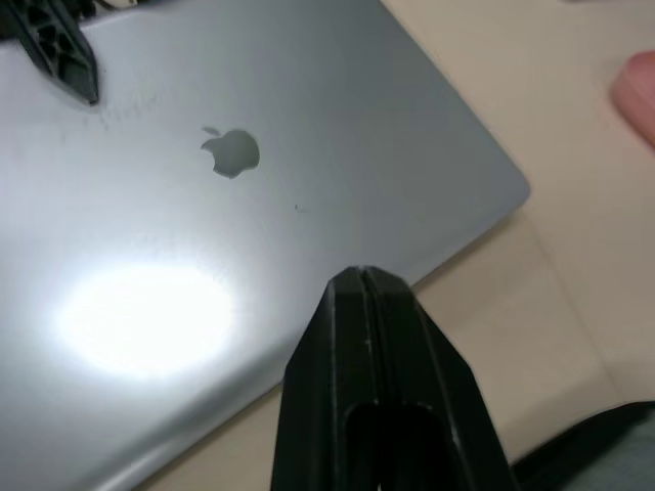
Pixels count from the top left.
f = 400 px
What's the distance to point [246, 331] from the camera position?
approx. 15.2 centimetres
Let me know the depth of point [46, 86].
approx. 20.4 centimetres
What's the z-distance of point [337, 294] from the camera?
approx. 7.8 centimetres
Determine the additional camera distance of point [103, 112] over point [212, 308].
approx. 4.6 centimetres
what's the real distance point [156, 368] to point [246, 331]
approx. 3.4 centimetres
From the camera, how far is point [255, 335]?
approx. 15.2 centimetres
